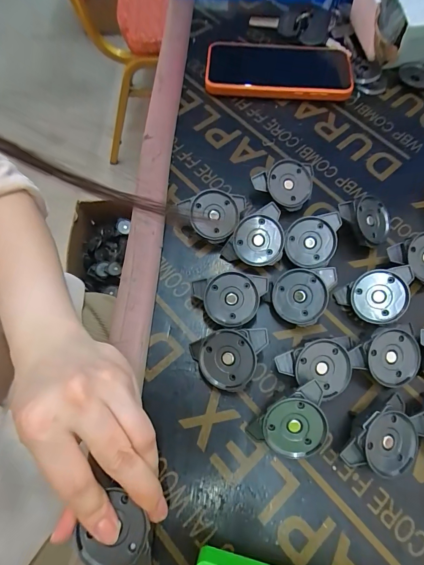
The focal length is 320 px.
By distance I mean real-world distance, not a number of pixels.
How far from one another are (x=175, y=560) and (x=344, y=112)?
440 mm

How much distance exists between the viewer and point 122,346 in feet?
0.797

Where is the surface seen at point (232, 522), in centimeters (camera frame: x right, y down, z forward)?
(1.4, 15.8, 20.2)

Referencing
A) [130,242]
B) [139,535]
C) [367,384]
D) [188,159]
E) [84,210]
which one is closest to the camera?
[139,535]

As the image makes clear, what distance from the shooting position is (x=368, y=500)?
8.06 inches

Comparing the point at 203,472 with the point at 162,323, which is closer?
the point at 203,472

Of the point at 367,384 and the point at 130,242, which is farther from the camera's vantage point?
the point at 130,242

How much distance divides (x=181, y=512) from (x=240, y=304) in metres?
0.148

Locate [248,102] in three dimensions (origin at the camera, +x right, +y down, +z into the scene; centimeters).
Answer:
(4.2, -20.1, 36.2)

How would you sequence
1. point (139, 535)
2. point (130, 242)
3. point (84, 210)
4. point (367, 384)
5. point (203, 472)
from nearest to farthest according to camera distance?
point (139, 535)
point (203, 472)
point (367, 384)
point (130, 242)
point (84, 210)

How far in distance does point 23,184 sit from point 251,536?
364 mm

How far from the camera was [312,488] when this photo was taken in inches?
8.23

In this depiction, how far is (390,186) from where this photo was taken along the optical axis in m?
0.313

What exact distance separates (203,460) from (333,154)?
1.028ft

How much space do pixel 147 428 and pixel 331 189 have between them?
0.885 feet

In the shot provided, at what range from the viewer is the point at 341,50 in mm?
396

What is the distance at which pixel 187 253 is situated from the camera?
28.8 centimetres

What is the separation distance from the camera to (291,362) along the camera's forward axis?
0.746ft

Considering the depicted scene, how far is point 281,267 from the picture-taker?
27.9cm

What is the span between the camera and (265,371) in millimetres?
243

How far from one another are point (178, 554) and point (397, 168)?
384 mm

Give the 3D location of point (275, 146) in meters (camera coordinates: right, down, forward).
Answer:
(0.068, -0.144, 0.340)

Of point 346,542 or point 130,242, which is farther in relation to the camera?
point 130,242
